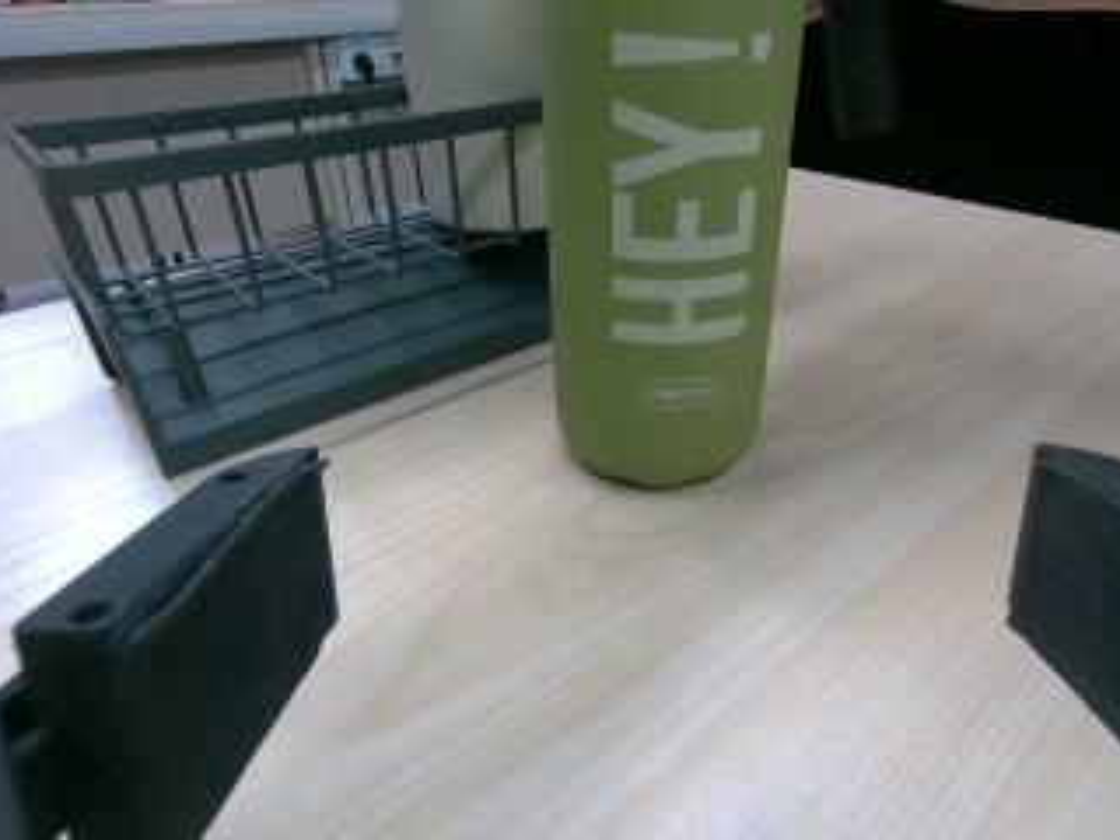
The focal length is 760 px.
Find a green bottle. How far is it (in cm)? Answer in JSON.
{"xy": [670, 71], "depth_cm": 18.0}
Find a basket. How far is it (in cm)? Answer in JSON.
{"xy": [306, 271], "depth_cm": 29.8}
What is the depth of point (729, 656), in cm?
18.8
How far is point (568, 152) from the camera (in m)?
0.200
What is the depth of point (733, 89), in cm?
18.4
